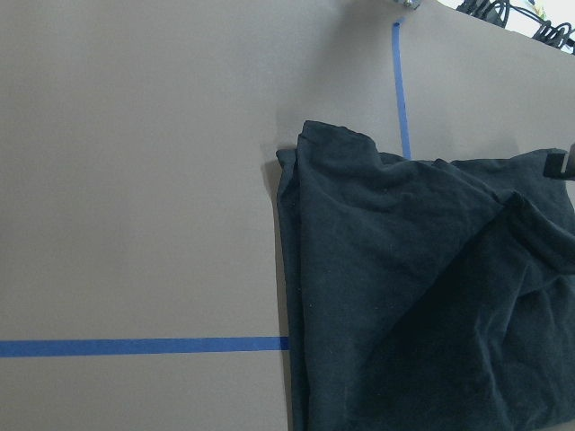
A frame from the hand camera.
Seen from the camera, point (502,110) lies at a depth of 51.0 cm.
Out of point (171,178) and point (429,288), closest to the camera is point (171,178).
From the camera's viewpoint, the farther of point (267,52) and point (104,44) is point (267,52).
